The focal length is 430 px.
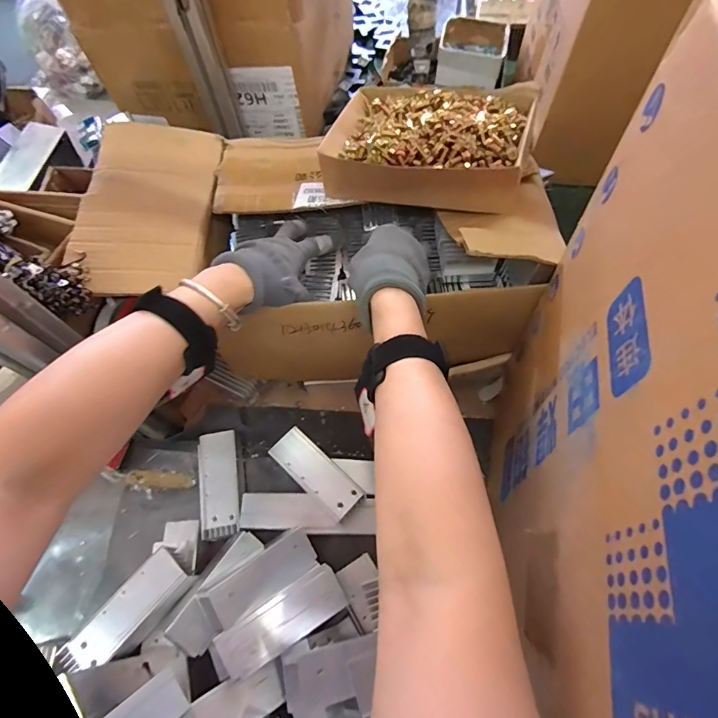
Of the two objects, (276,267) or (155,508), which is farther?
(155,508)

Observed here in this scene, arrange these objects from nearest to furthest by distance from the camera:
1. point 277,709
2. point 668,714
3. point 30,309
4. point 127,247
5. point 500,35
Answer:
point 668,714 < point 30,309 < point 277,709 < point 127,247 < point 500,35

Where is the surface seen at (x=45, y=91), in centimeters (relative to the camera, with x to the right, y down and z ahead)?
(-60.7, -51.8, 82.5)

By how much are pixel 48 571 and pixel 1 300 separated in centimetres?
32.7

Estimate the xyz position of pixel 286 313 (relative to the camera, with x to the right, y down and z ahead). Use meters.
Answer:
(-0.071, -0.045, 0.418)

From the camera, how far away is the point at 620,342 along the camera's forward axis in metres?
0.213

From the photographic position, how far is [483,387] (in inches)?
21.00

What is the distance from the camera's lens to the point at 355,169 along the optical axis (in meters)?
0.430

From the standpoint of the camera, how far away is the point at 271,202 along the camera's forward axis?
481 mm

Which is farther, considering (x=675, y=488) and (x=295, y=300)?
(x=295, y=300)

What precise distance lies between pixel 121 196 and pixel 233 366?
0.720 ft

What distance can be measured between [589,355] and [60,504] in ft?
1.052

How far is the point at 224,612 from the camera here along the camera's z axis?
1.162ft

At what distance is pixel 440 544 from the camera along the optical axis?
211 mm

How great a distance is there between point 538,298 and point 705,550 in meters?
0.311

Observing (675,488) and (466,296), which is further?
(466,296)

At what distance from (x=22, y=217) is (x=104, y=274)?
0.140 m

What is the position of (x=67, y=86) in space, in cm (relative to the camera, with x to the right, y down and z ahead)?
(-55.9, -52.2, 81.8)

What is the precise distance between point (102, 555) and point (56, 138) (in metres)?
0.561

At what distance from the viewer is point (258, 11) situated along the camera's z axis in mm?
532

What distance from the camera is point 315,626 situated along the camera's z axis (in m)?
0.361

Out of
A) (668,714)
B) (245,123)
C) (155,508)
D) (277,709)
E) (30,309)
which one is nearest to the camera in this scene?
(668,714)

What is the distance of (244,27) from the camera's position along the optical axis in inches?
21.50
